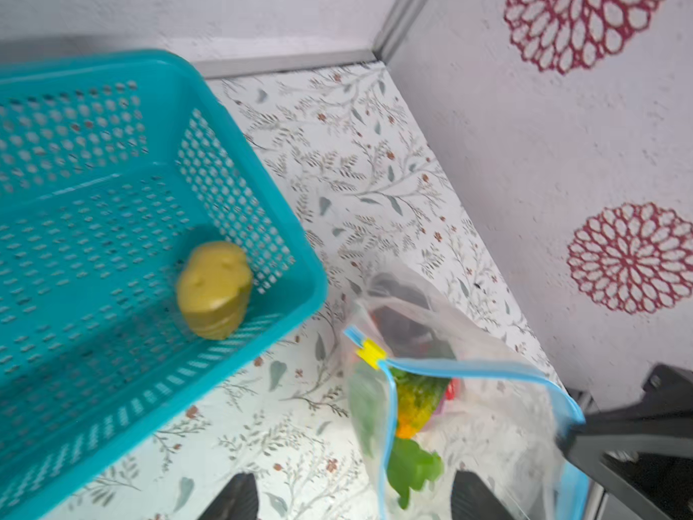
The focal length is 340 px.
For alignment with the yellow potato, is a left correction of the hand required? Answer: Yes
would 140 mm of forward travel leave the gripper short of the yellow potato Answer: Yes
